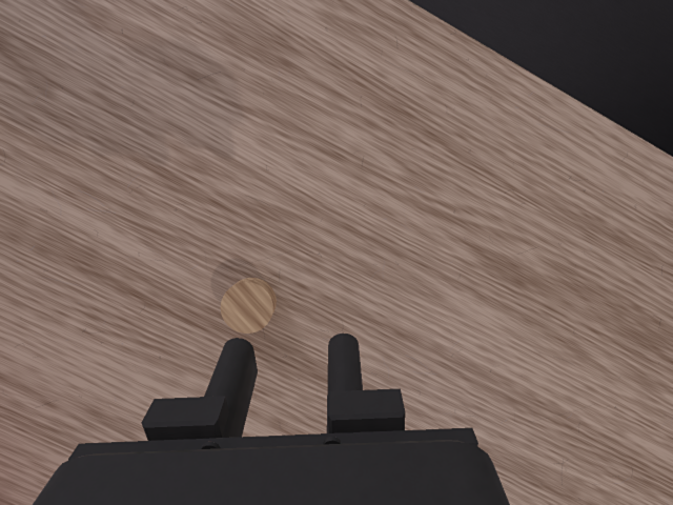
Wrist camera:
<question>How much is the distance from the cylinder at (248, 305) to the spot at (160, 257)? No need to be exact.</question>
<answer>8 cm</answer>
<question>depth from camera for the cylinder at (248, 305)
No need to be exact.</question>
<answer>28 cm</answer>
<question>Quick one: depth of the spot at (282, 319)? No need to be exact.</question>
<answer>31 cm</answer>
<question>is the spot at (55, 62) nearer to camera compared to the spot at (653, 91)
Return a boolean.</question>
<answer>true</answer>
<question>If I'm looking through this camera, how far away is the spot at (160, 257)? No need to be exact.</question>
<answer>30 cm</answer>
<question>Depth of the spot at (46, 376) from the viewer? No need to be exact.</question>
<answer>30 cm</answer>
<question>Range to the spot at (633, 402)? No need to be exact.</question>
<answer>33 cm</answer>
<question>Tell me the distance from the camera to the spot at (512, 331). No need to be exact.</question>
<answer>32 cm</answer>
